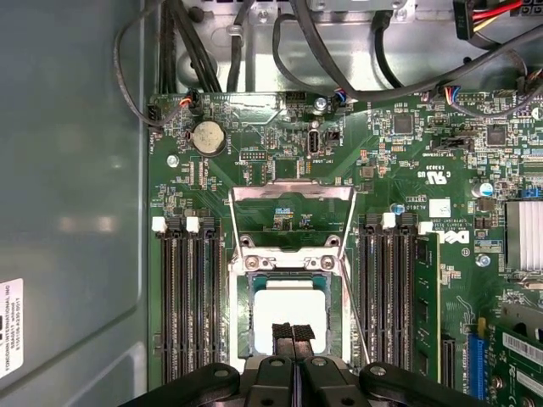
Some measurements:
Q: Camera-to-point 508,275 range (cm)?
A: 20.7 cm.
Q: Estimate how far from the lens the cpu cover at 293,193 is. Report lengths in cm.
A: 21.1 cm.
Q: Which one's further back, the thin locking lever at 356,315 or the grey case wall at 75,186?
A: The thin locking lever.
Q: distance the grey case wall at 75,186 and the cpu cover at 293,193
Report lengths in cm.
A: 12.0 cm.
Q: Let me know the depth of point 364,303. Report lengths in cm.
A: 20.8 cm.
